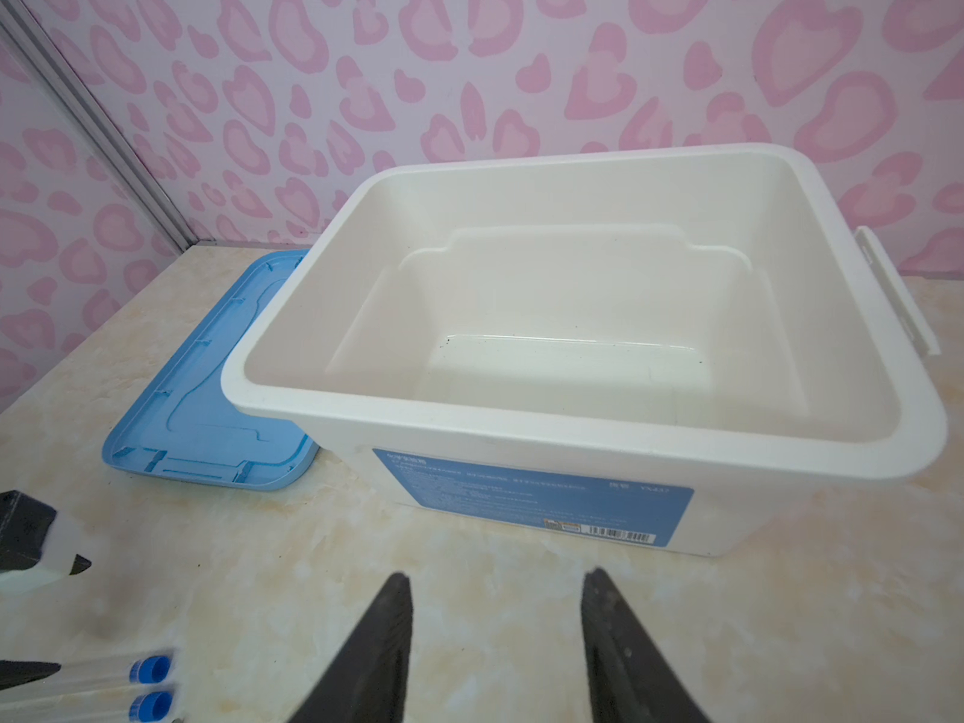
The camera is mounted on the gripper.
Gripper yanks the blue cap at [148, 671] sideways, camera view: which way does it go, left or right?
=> right
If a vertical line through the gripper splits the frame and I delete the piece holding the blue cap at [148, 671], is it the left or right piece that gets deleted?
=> left
